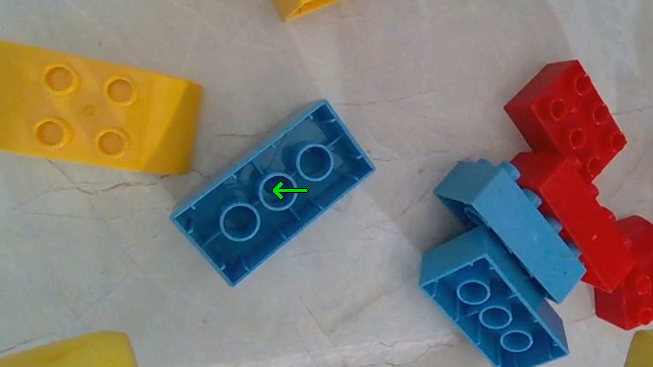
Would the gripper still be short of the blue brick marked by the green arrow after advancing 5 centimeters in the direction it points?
Yep.
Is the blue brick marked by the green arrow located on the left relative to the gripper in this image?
Yep.
